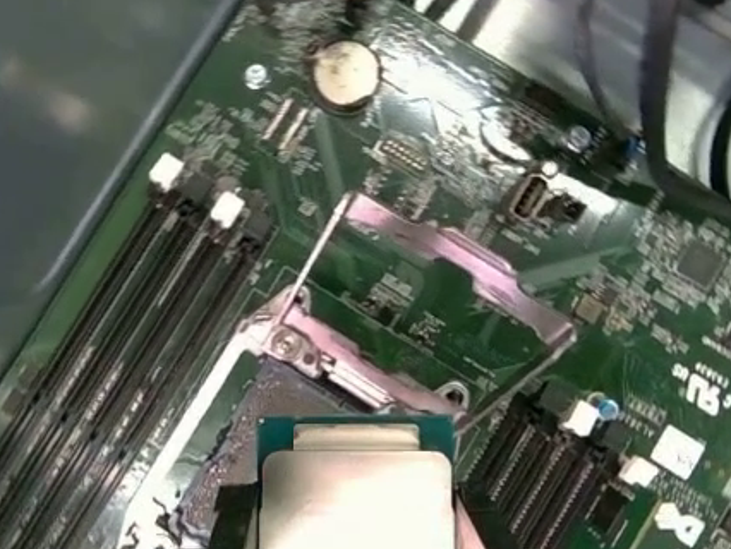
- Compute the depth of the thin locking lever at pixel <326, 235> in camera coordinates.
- It's 20.7cm away.
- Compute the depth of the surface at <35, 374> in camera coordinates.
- It's 19.9cm away.
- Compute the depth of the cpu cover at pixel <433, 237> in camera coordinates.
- It's 20.9cm away.
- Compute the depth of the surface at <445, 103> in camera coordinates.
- It's 21.1cm away.
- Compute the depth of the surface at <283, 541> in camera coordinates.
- It's 15.3cm away.
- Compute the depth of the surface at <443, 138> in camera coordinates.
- It's 21.0cm away.
